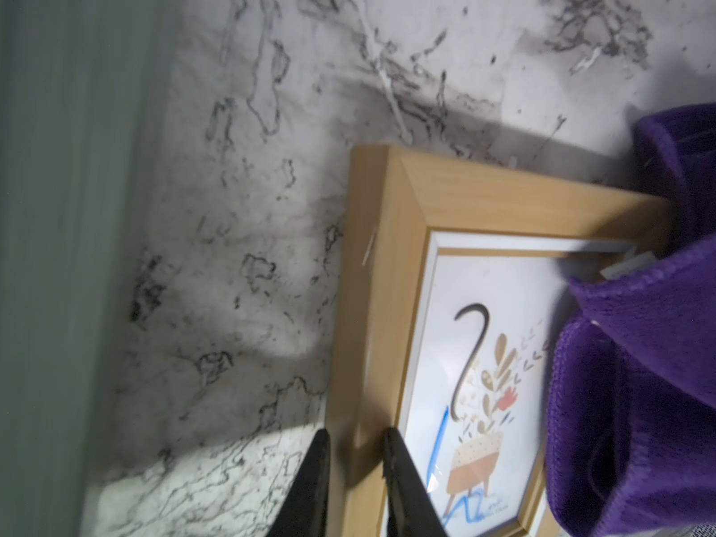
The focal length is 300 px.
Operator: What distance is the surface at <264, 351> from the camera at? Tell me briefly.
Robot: Along the camera's viewing axis, the surface at <264, 351> is 8.7 centimeters out.
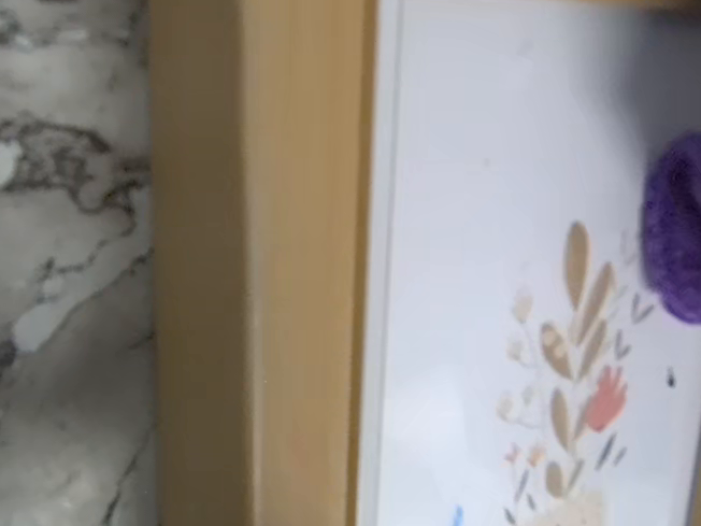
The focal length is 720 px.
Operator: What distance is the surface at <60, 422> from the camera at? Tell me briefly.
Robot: Along the camera's viewing axis, the surface at <60, 422> is 7.8 centimeters out.
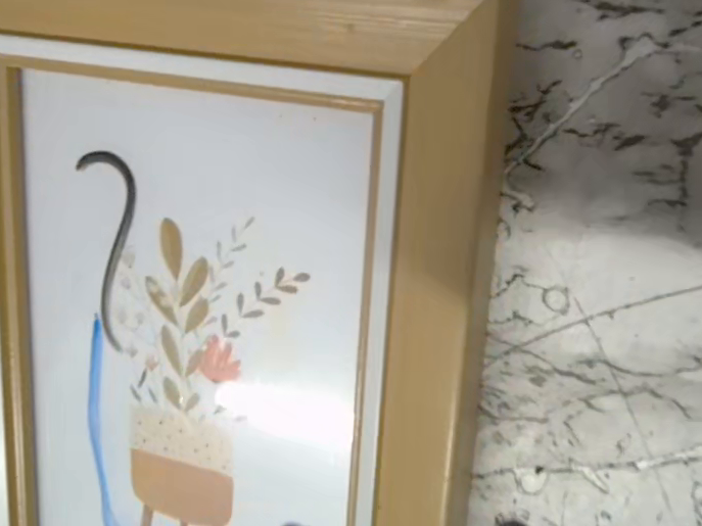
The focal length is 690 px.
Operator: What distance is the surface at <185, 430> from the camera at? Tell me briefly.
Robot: Along the camera's viewing axis, the surface at <185, 430> is 17.5 centimeters out.
